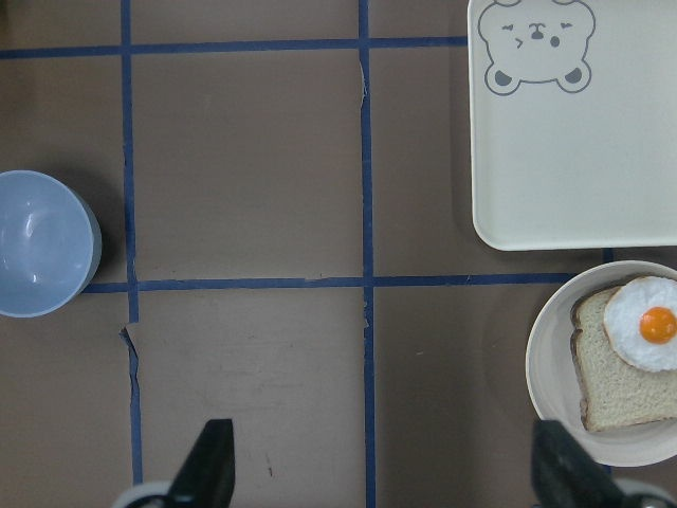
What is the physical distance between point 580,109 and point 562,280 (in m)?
0.168

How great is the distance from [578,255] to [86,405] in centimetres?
52.4

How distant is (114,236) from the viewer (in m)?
0.498

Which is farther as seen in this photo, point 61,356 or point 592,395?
point 61,356

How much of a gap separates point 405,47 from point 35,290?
436 mm

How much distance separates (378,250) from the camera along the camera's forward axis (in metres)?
0.495

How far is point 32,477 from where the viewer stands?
518mm

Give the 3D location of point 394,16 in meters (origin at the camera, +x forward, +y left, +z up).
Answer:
(0.474, -0.045, 0.230)

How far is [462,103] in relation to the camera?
0.480 m

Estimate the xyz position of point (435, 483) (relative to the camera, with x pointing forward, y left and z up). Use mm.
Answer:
(509, -91, -235)

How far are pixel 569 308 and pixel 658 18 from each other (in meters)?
0.289

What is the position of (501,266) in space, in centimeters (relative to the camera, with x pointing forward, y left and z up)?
(49.4, -15.5, -1.1)

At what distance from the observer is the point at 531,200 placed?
48.5 centimetres

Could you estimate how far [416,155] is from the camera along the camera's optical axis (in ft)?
1.593

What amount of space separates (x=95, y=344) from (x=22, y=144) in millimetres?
214

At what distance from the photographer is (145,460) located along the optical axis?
0.514m

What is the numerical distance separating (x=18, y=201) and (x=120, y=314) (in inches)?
5.79

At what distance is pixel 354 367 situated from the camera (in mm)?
500

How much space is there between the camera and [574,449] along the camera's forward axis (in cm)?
12.1
